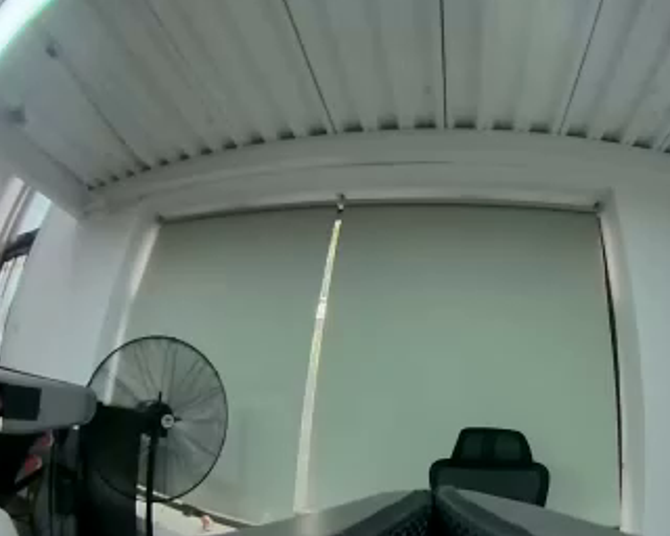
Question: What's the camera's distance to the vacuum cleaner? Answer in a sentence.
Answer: The camera can't see the vacuum cleaner from here.

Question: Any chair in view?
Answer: Yes.

